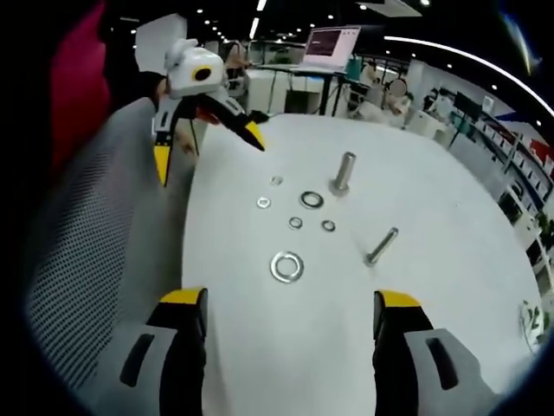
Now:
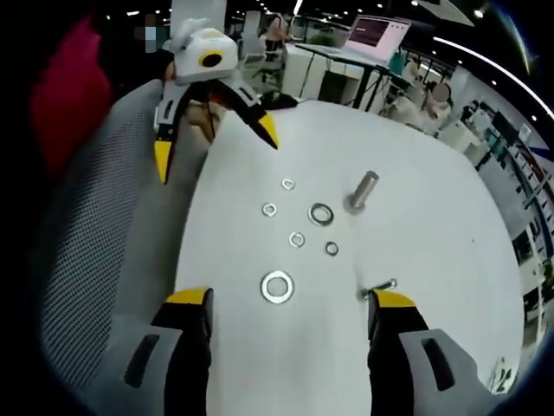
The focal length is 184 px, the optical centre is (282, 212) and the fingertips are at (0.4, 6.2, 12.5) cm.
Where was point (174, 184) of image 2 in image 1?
[168, 194]
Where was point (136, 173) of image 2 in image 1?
[132, 181]
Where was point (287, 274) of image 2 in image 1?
[293, 253]
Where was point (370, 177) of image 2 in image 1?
[348, 157]
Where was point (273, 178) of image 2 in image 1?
[262, 176]
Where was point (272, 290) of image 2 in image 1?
[281, 270]
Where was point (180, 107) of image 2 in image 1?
[174, 118]
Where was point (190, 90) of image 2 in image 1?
[181, 104]
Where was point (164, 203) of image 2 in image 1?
[161, 210]
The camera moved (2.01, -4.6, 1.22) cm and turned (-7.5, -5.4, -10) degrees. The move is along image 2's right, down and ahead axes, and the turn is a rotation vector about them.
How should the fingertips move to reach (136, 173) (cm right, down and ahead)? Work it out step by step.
In image 1: (132, 181)
Lens distortion: too large to triangulate
Estimated depth ≈ 16.2 cm
Right of the camera ≈ -17.3 cm
Down from the camera ≈ -4.5 cm
From the fingertips = (right, down, depth) - fingertips = (-17.3, -4.5, 16.2) - (0.4, 6.2, 12.5) = (-17.7, -10.7, 3.7) cm
If I closed now, would that point be between the fingertips? no
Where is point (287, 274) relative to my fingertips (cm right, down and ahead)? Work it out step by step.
In image 1: (293, 253)
Lens distortion: small
With the camera's turn undone = (293, 253) rotated by (7.5, 5.4, 10) degrees = (305, 231)
Disparity in y = 231 - 274 = -43 px
Pixels from centre = 231 - 212 = 19 px
Depth = (focal length · move down - pixels from centre · move ahead) / disparity = (184 · (-4.6) - 19 · 1.22) / (-43) = (-846.4 - 23.18) / (-43) = -869.58 / (-43) = 20.2 cm
Right of the camera ≈ 0.6 cm
Down from the camera ≈ 7.1 cm
From the fingertips = (right, down, depth) - fingertips = (0.6, 7.1, 20.2) - (0.4, 6.2, 12.5) = (0.2, 0.9, 7.7) cm
If I closed now, would that point be between the fingertips? no
